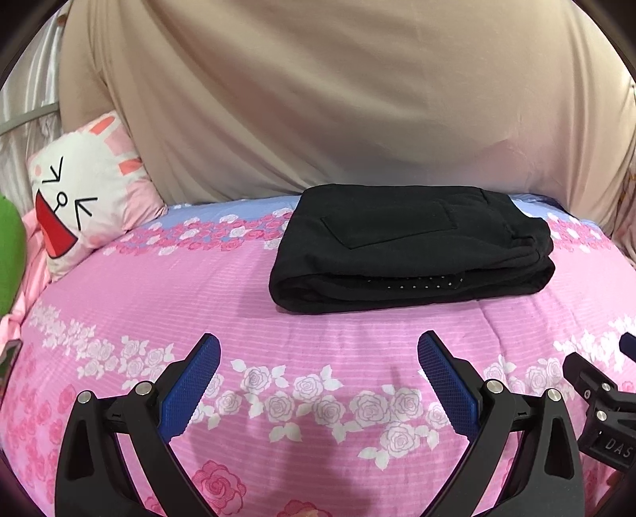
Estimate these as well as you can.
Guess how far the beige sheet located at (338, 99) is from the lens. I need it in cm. 31.4
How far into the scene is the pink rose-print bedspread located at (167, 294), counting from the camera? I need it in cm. 25.5
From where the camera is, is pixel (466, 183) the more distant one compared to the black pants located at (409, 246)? yes
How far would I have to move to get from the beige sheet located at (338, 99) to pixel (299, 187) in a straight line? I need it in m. 0.205
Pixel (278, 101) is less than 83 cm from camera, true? yes
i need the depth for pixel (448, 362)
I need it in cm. 8.1
